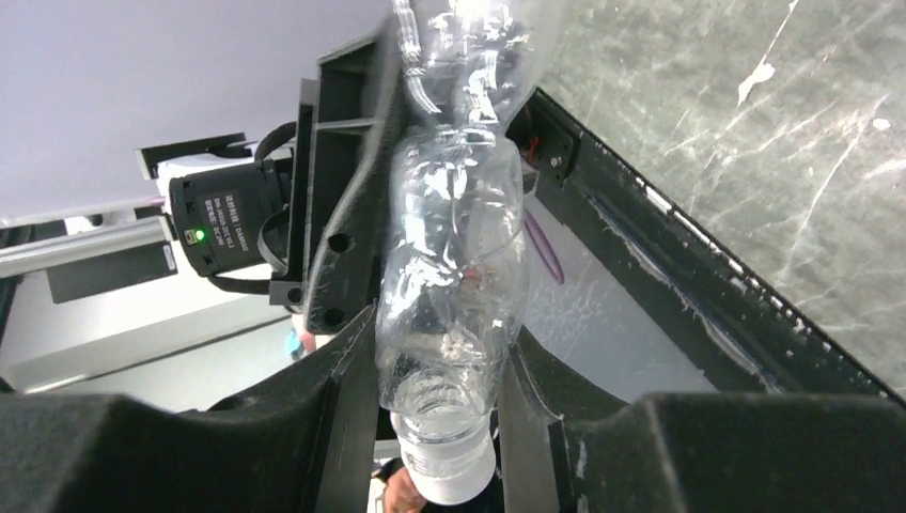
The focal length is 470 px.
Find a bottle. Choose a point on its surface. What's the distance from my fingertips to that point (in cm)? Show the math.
Where the fingertips would meet: at (443, 312), depth ≈ 14.9 cm
Bottle: at (473, 42), depth ≈ 10.7 cm
Forward = object depth - fingertip depth = 10.7 - 14.9 = -4.2 cm
Right of the fingertips ≈ 0.9 cm
Down from the fingertips ≈ -6.8 cm
Total distance = sqrt(forward^2 + right^2 + down^2) = sqrt((-4.2)^2 + 0.9^2 + (-6.8)^2) = 8.0 cm
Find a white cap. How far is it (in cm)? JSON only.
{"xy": [448, 491], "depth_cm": 14.4}
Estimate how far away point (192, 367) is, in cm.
289.8
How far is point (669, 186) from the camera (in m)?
0.421
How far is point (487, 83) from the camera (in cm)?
11.1
